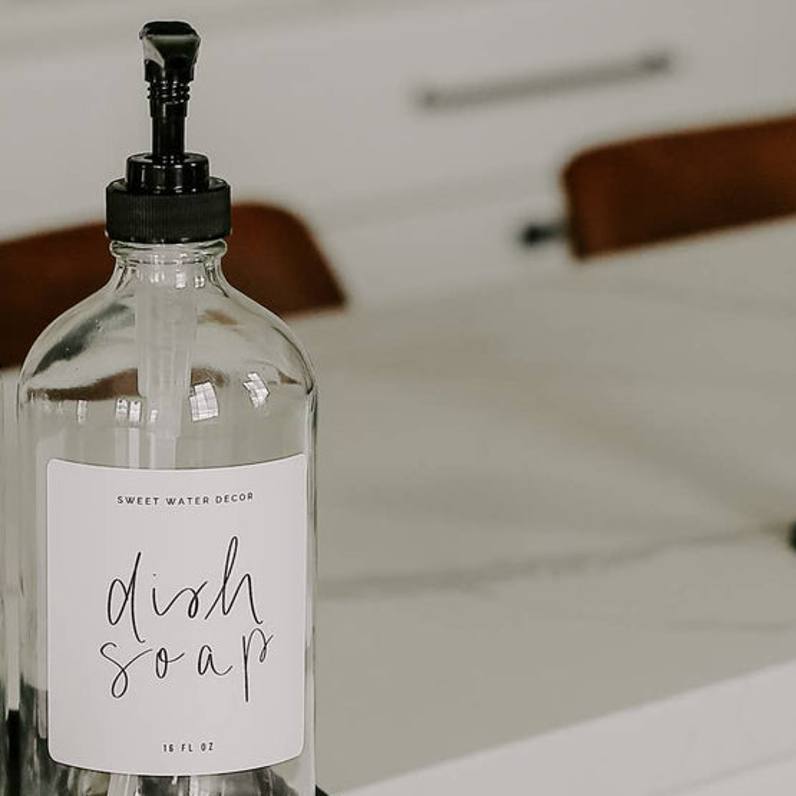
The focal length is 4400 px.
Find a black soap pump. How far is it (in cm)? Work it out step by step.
Pixel: (168, 165)
Edge pixels: (168, 241), (169, 23)
Size in the image = √((169 - 168)² + (241 - 23)²) = 218 px
Real size ≈ 5.0 cm
Depth = focal length · real size / size in the image = 4400 · 5.0 / 218 = 100.9 cm
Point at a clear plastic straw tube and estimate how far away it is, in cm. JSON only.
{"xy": [152, 452], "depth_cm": 103.1}
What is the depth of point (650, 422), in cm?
159.4
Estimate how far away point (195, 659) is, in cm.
101.1
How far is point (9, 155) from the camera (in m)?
2.797
